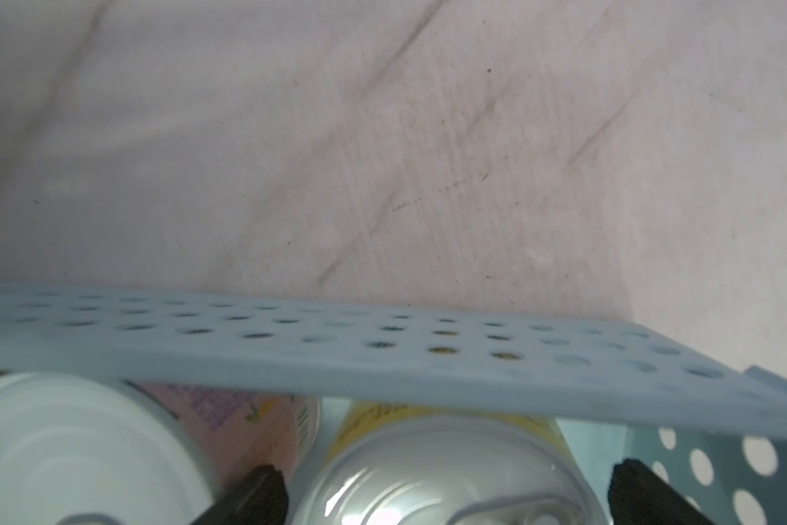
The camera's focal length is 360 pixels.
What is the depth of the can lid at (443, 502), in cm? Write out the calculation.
Real size: about 6.9 cm
Endpoints: (299, 502), (597, 502)
Apparent size = 597 - 299 = 298 px
Distance from the camera = focal length * real size / apparent size = 360 * 6.9 / 298 = 8.3 cm
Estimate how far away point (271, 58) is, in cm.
12.8
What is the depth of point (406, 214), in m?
0.133
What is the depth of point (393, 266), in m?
0.135
